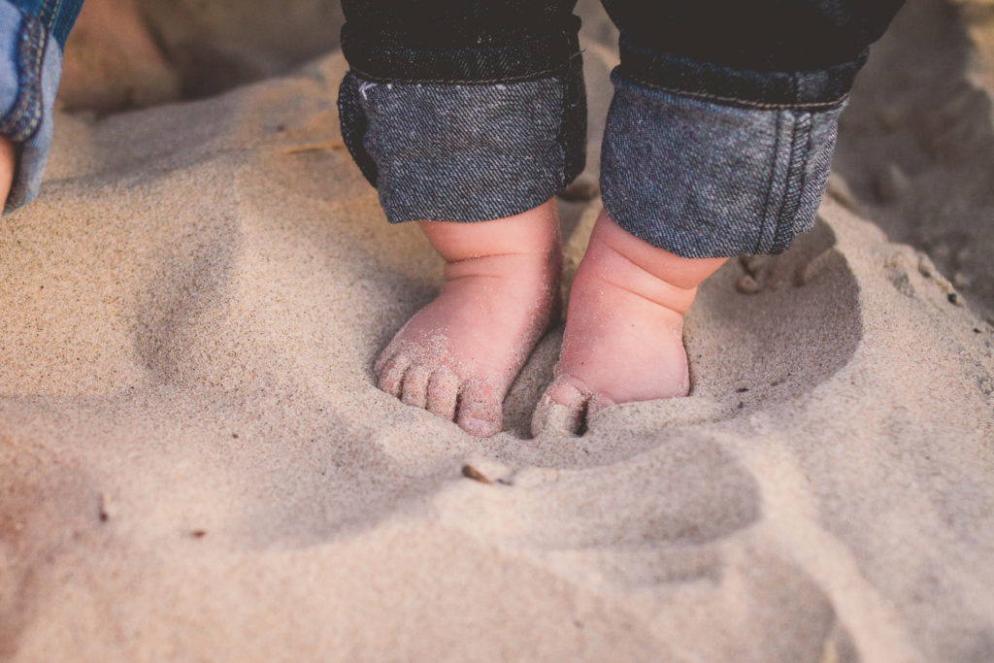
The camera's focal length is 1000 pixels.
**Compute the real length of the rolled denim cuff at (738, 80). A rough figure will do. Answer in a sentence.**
The length of the rolled denim cuff at (738, 80) is about 0.09 m.

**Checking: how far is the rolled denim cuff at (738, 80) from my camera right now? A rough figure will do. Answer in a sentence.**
From where the picture was taken, the rolled denim cuff at (738, 80) is about 0.41 m away.

